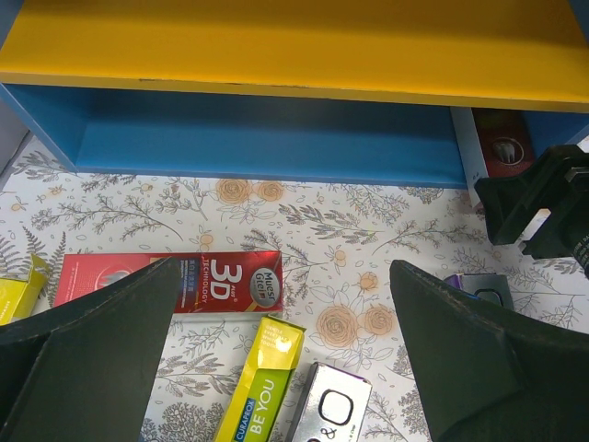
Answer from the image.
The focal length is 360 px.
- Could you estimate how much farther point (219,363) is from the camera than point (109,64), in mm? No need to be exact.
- 49 mm
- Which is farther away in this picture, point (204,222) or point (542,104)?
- Point (204,222)
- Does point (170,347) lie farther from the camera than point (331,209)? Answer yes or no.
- No
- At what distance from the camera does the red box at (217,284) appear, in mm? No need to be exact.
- 316 mm
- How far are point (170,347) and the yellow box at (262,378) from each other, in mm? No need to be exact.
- 93 mm
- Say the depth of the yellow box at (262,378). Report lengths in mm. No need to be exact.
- 296 mm
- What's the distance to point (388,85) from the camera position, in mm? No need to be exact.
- 282 mm
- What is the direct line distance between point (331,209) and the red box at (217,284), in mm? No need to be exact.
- 151 mm
